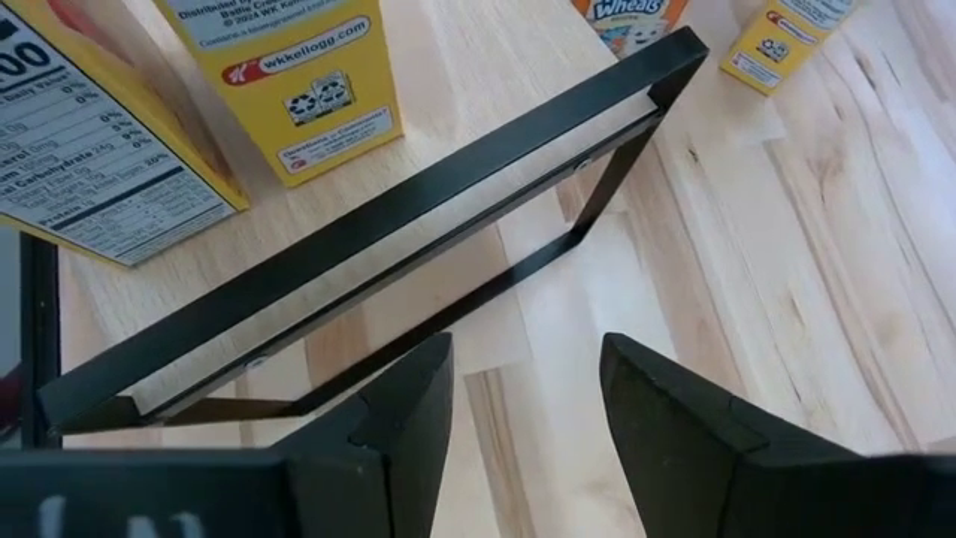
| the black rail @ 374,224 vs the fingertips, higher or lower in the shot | higher |
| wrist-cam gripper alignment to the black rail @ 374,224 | left by 3.9 centimetres and up by 2.4 centimetres |
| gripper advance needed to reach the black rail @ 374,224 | 2.4 centimetres |
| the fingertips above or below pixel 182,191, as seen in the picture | below |
